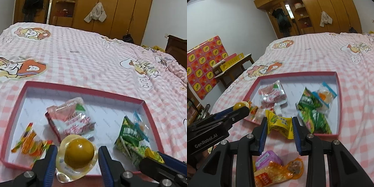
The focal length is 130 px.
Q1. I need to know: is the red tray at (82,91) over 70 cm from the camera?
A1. no

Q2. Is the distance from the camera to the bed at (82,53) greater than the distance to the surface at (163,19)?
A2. no

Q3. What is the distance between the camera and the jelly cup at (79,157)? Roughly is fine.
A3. 10 cm

